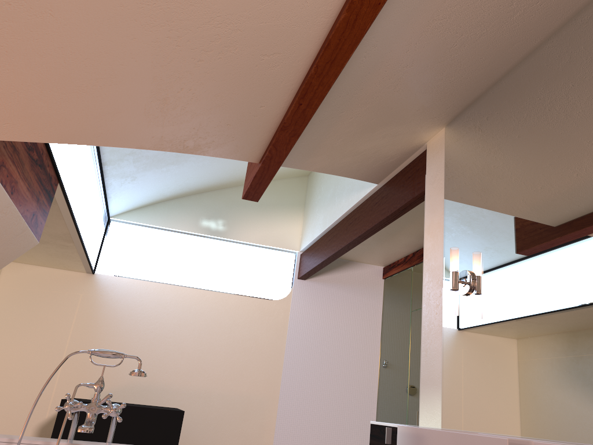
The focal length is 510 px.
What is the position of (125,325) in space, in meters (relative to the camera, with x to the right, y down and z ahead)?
(-1.66, 0.80, 4.98)

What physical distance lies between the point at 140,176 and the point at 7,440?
296 centimetres

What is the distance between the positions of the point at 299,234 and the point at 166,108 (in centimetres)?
399

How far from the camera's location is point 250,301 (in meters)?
5.41

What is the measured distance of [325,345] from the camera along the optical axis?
18.0 feet

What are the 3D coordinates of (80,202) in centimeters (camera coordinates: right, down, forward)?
(-159, -30, 379)

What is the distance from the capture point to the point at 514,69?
2.48 meters

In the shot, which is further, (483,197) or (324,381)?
(324,381)

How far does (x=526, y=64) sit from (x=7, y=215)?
7.92ft

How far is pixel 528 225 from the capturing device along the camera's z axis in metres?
2.11

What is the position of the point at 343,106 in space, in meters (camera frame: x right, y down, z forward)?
(0.22, -0.63, 2.37)

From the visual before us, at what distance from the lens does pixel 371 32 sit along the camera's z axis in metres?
1.85

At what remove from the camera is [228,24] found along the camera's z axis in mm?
1547

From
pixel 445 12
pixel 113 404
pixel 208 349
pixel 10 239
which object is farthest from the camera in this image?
pixel 208 349

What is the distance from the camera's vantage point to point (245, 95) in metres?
1.99

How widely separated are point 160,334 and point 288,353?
1.31 m

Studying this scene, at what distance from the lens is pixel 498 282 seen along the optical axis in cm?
222

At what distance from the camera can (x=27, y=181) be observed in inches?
89.0

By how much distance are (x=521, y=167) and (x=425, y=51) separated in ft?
2.15

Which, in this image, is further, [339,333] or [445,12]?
[339,333]

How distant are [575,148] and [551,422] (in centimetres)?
101

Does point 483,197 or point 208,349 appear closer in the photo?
point 483,197

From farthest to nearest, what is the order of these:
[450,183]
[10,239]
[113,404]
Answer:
[450,183], [10,239], [113,404]
